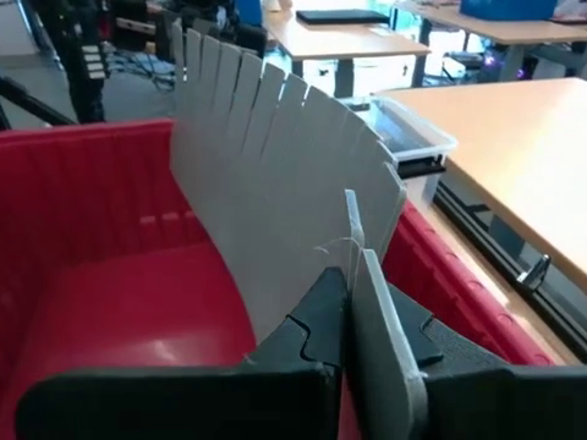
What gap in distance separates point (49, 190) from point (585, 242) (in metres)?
0.75

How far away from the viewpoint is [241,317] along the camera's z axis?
0.49m

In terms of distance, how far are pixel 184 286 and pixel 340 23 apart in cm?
243.7

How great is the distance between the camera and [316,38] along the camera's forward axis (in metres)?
2.19

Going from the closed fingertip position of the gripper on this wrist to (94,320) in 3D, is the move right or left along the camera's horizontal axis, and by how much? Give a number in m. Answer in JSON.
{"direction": "left", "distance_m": 0.256}

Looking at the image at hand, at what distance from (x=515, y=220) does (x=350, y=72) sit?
175.0cm

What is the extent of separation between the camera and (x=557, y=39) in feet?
7.46

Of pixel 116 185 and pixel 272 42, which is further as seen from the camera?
pixel 272 42

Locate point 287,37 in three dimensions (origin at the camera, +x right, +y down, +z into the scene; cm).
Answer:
(-2.9, -102.7, 221.5)

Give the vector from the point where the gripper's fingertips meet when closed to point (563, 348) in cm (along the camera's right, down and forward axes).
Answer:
(30.9, 13.8, 34.9)

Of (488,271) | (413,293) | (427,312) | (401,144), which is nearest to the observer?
(427,312)

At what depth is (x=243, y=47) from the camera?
494 mm

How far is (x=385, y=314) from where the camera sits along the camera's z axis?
0.229 feet

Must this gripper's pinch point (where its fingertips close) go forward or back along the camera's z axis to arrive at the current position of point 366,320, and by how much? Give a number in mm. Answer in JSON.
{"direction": "back", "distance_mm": 27}

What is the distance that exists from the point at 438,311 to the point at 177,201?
40.2 centimetres

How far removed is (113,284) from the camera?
1.781 ft

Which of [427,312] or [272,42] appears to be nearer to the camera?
[427,312]

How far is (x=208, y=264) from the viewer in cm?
57.1

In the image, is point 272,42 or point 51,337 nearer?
point 51,337

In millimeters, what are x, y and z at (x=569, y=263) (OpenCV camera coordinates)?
(384, 60, 527)

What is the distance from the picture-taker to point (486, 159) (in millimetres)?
777

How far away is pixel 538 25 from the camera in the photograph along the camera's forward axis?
2.59m

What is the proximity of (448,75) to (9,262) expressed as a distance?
161.89 inches

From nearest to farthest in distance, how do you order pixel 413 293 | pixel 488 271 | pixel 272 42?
pixel 413 293 → pixel 488 271 → pixel 272 42

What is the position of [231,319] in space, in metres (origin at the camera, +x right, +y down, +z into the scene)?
(-0.074, 0.121, 0.488)

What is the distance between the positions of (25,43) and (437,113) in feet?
14.34

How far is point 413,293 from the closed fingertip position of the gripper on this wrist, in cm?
24.9
